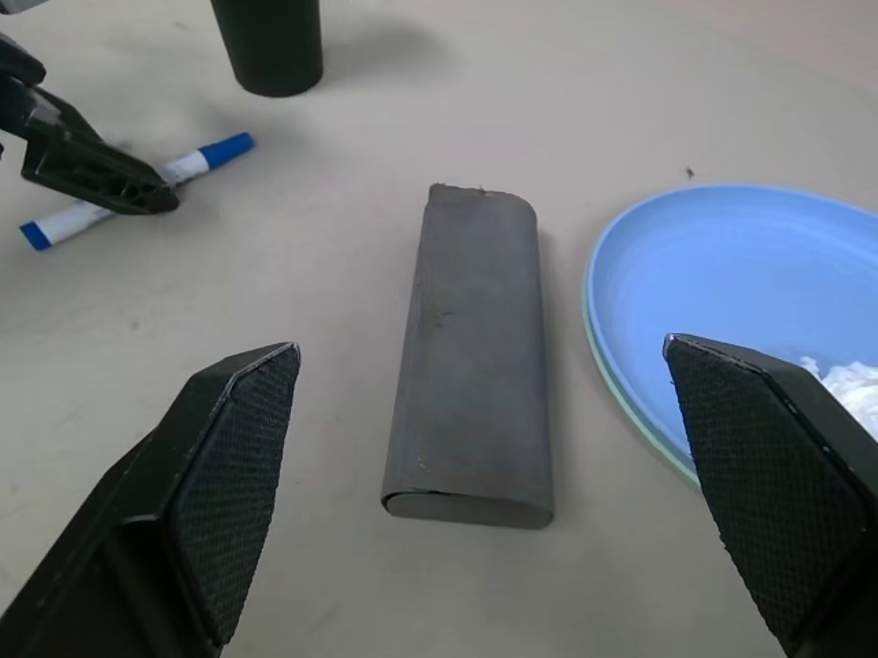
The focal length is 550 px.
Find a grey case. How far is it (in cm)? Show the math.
Position in the image: (472, 370)
Endpoints: (404, 349), (545, 362)
Size in the image = sqrt((545 - 404)^2 + (362 - 349)^2) = 142 px
Actual size: about 5.8 cm
Distance from the camera = focal length * actual size / size in the image = 550 * 5.8 / 142 = 22.5 cm
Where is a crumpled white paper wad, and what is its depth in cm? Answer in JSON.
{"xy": [845, 387], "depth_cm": 21.2}
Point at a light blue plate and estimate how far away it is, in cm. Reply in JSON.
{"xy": [714, 288], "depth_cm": 26.1}
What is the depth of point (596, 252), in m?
0.252
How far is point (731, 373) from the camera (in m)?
0.081
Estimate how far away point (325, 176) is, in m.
0.322
